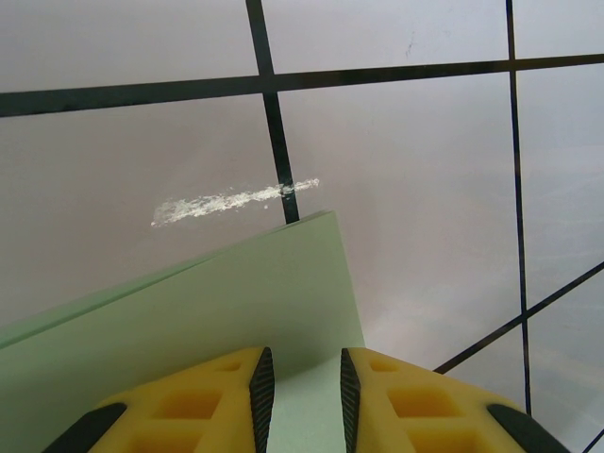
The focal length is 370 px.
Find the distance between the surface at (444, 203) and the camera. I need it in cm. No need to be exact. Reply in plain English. I'd estimate 12 cm.
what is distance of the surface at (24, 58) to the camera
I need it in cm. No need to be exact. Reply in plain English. Its depth is about 6 cm.
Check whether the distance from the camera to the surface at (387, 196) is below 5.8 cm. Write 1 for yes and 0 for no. 0
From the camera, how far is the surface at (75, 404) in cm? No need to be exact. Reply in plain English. Maybe 7 cm.
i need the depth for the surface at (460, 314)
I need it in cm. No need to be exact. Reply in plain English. I'd estimate 13 cm.
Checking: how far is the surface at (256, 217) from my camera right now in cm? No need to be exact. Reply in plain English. Approximately 9 cm.
